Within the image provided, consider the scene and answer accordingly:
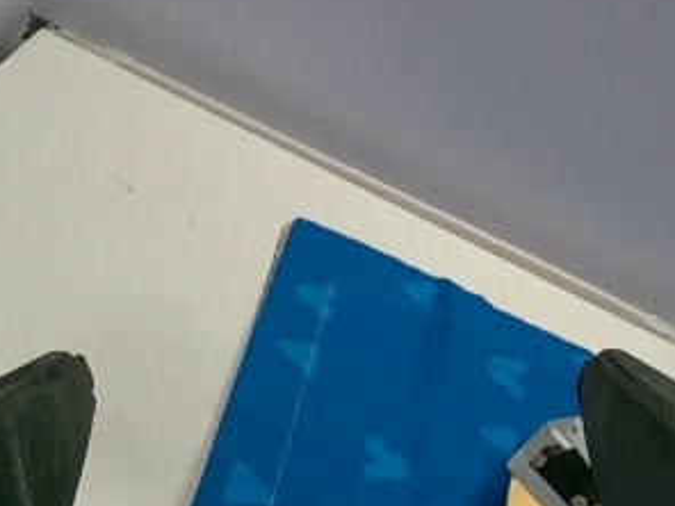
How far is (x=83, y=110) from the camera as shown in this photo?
0.679 metres

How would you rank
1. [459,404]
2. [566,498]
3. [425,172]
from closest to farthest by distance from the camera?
[566,498] < [459,404] < [425,172]

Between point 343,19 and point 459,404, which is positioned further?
point 343,19

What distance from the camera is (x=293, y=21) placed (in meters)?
0.725

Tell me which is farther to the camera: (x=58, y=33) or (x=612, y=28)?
(x=58, y=33)

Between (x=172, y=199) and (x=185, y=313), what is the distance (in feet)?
0.357

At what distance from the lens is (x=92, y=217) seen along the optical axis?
60.3 centimetres

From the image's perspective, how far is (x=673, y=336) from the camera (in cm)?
82.1

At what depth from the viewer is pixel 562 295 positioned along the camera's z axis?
30.30 inches

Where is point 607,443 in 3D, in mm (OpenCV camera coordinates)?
(42, 29, 136)

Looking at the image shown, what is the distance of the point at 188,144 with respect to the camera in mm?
704

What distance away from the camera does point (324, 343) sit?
60.4cm

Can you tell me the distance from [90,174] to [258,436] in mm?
232

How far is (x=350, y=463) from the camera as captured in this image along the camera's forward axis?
1.770 ft

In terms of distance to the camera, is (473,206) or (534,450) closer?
(534,450)

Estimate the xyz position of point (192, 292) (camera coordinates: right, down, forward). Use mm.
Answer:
(-95, 26, 591)

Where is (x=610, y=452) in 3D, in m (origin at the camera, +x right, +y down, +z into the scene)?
(0.042, 0.031, 0.135)

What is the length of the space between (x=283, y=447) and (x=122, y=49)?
406 millimetres

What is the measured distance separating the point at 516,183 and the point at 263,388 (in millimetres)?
329

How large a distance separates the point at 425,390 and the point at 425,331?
59 millimetres

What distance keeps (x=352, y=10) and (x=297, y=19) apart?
0.152 ft

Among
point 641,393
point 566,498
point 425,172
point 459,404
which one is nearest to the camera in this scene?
point 641,393

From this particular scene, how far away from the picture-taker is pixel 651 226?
767 millimetres
